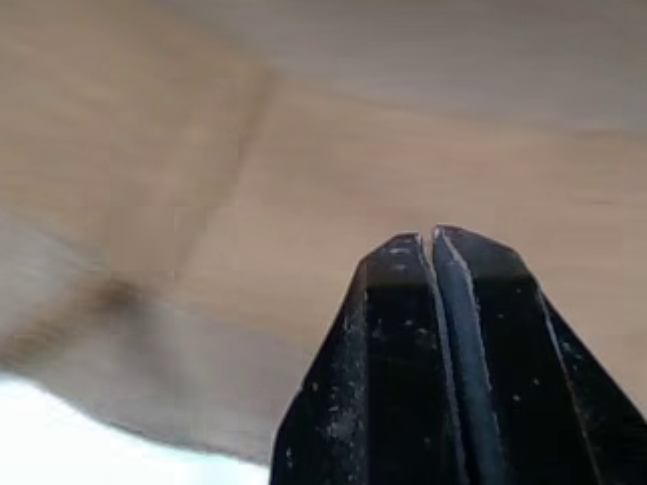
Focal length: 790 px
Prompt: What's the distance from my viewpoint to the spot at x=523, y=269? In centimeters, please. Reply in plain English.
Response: The range from the camera to the spot at x=523, y=269 is 7.7 cm.

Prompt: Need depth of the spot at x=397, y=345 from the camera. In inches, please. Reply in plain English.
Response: The spot at x=397, y=345 is at a depth of 2.8 in.

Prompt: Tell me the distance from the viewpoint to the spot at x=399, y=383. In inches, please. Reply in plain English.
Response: In camera coordinates, the spot at x=399, y=383 has a depth of 2.7 in.

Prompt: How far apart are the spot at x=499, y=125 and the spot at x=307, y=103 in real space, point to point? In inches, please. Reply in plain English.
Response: The direct distance between the spot at x=499, y=125 and the spot at x=307, y=103 works out to 1.5 in.

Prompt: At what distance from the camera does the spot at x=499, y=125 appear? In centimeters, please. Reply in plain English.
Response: The camera sees the spot at x=499, y=125 at a depth of 15.0 cm.

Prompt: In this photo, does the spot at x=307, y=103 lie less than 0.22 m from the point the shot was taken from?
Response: yes

